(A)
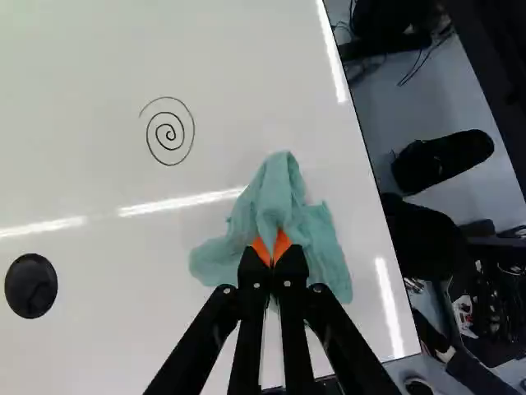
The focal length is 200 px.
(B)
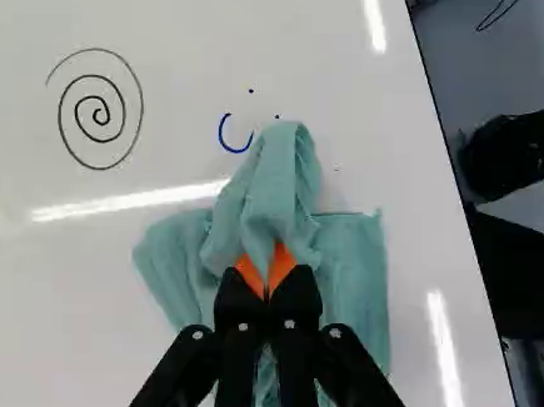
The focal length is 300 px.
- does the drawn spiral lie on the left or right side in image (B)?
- left
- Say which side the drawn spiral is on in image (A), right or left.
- left
